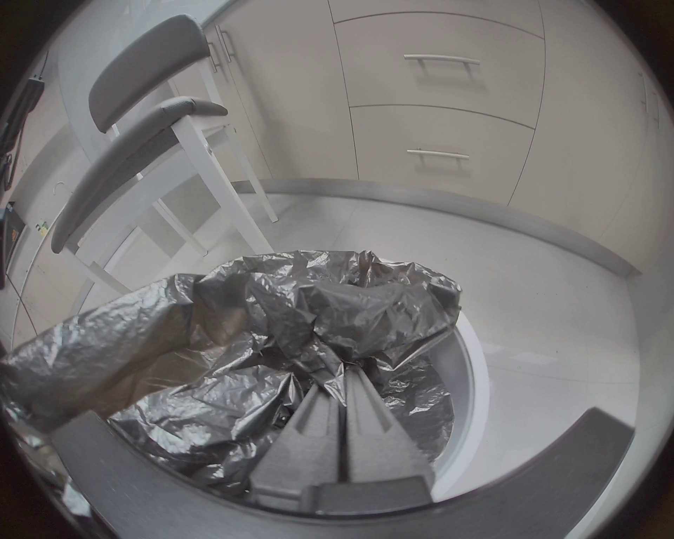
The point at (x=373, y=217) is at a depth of 0.594 meters.
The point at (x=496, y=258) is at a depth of 0.414 meters.
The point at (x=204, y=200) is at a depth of 0.794 meters.
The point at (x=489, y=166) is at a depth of 0.329 meters.
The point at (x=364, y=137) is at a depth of 0.424 meters.
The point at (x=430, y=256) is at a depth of 0.461 meters.
